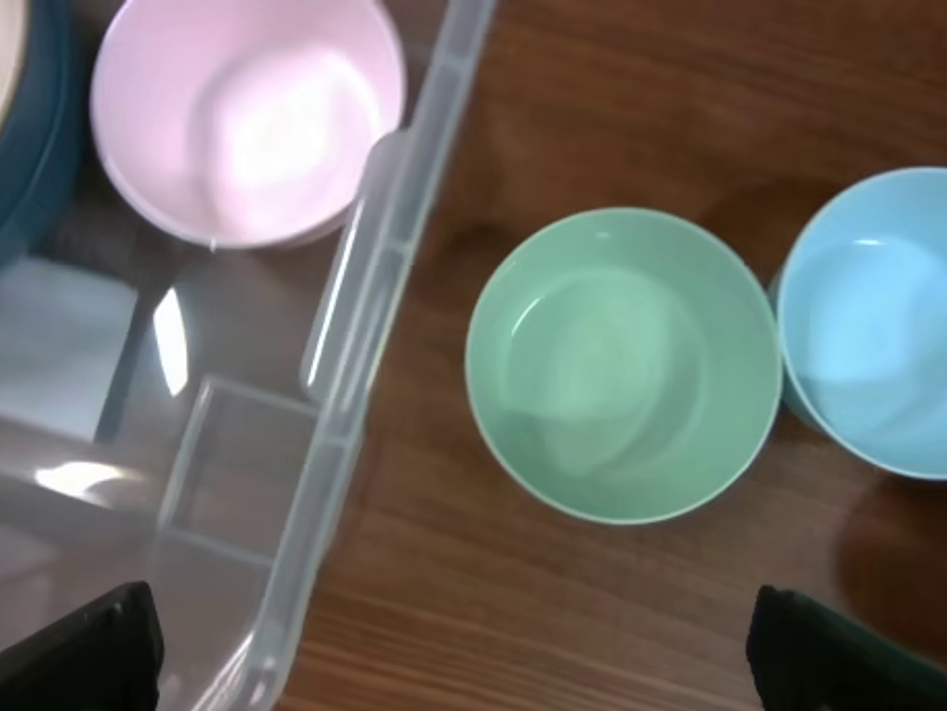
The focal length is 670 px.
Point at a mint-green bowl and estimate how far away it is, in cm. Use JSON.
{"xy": [624, 363], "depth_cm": 29.8}
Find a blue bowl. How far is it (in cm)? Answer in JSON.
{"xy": [937, 320], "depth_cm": 30.0}
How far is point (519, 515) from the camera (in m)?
0.294
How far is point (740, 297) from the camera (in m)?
0.262
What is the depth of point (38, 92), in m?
0.235
